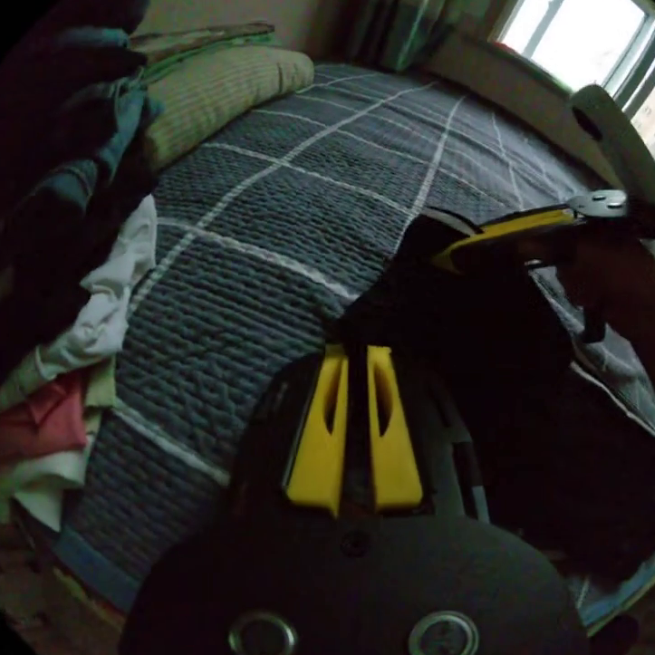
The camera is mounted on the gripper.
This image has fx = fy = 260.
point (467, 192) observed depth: 55.1 cm
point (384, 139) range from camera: 62.4 cm
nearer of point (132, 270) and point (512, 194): point (132, 270)
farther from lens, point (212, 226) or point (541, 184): point (541, 184)
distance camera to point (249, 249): 35.2 cm
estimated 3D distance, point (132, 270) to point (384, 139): 71.6 cm
